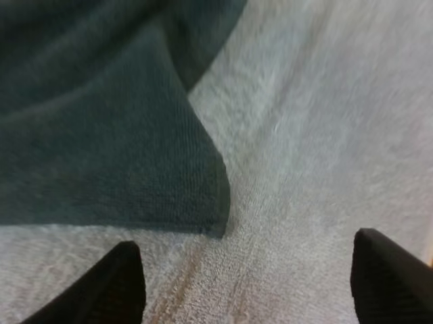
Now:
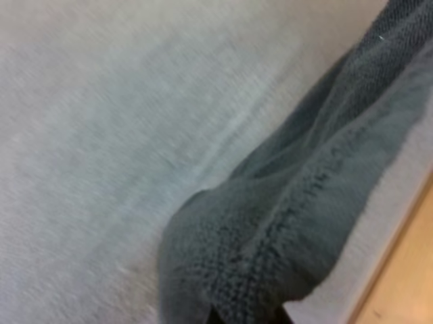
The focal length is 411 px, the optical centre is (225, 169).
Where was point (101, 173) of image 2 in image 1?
out of view
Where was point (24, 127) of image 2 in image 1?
out of view
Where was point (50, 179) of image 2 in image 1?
out of view
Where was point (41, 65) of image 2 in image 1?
out of view
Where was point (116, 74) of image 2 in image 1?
out of view
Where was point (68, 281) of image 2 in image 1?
out of view
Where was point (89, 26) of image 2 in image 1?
out of view
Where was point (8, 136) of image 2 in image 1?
out of view
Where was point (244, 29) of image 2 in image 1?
out of view
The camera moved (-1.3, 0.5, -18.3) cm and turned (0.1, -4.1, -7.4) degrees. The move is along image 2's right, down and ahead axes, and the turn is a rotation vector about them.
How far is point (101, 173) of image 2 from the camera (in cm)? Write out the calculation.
Match in image 1: out of view, so can't triangulate
Depth ≈ 42.9 cm
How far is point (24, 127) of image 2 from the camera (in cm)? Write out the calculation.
Match in image 1: out of view, so can't triangulate
Depth ≈ 43.8 cm
